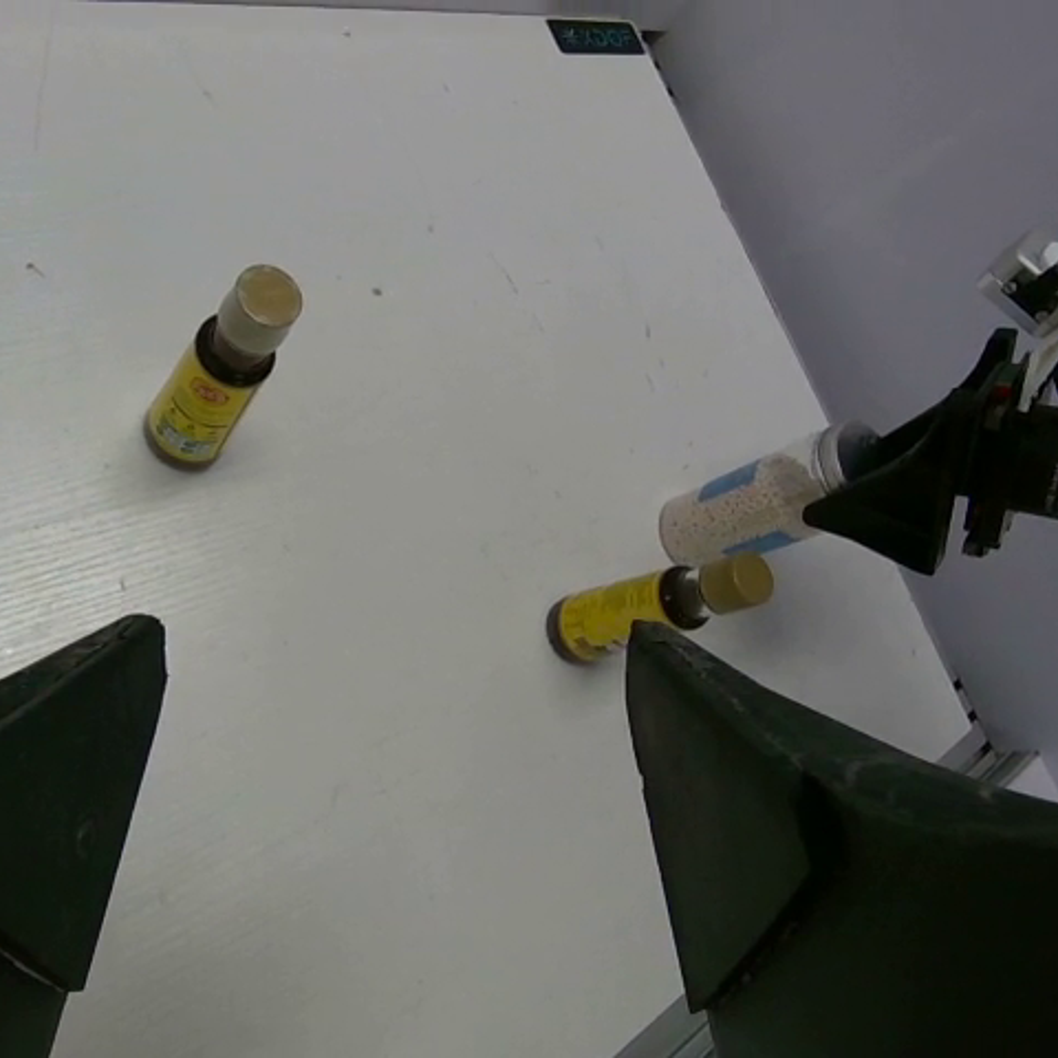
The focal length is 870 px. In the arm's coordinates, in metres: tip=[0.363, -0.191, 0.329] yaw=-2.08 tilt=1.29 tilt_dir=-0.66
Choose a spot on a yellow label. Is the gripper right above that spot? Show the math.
Yellow label: at (598, 618)
Going straight down, the gripper lands at: (96, 782)
Gap right in the picture ≈ 0.260 m
Gap up in the picture ≈ 0.104 m
Picture right, in the arm's axes = (cos(yaw), sin(yaw)) = (cos(-2.08), sin(-2.08)) = (-0.487, -0.873)
Picture up, in the arm's axes = (-sin(yaw), cos(yaw)) = (0.873, -0.487)
Move = gap right * picture right + gap up * picture up = 0.260 * (-0.487, -0.873) + 0.104 * (0.873, -0.487) = (-0.036, -0.278) m
Target = tip + move = (0.363, -0.191) + (-0.036, -0.278) = (0.327, -0.469) m
Length of the move = sqrt((-0.036)^2 + (-0.278)^2) = 0.280 m
Lined up (within 0.02 m)? 0.280 >= 0.02, so no
